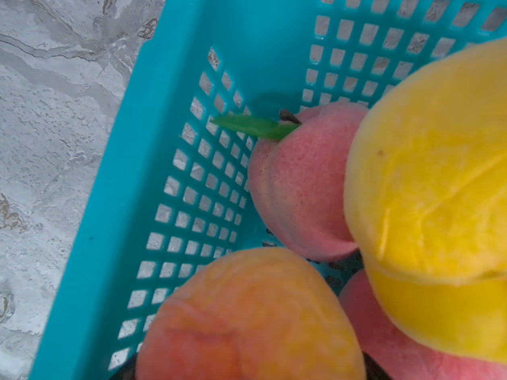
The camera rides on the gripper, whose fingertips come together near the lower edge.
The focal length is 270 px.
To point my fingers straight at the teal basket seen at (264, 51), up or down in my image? up
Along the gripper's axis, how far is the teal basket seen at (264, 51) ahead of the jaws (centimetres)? 9.1 cm
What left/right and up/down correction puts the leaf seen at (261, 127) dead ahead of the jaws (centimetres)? 0.5 cm right, 6.6 cm up
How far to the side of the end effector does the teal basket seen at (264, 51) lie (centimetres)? 0.6 cm right
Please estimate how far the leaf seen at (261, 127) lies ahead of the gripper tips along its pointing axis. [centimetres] 6.7 cm
